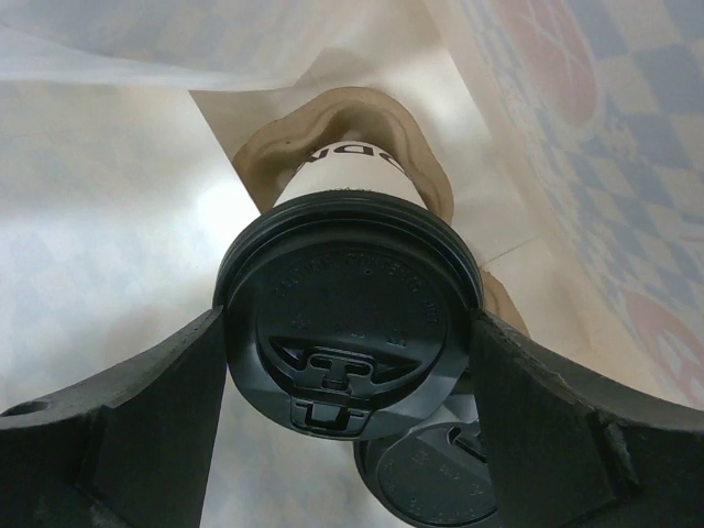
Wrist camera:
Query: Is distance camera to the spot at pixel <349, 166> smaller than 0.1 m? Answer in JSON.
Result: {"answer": false}
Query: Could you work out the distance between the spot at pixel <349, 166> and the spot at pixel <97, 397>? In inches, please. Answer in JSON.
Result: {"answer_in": 4.9}
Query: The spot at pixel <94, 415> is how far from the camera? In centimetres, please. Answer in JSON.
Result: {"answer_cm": 7.0}
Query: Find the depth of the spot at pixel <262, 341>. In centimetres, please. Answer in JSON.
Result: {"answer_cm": 14.8}
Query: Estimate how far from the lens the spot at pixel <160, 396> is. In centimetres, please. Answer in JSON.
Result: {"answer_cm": 9.2}
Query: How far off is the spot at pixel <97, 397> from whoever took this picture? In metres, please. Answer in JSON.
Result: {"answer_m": 0.080}
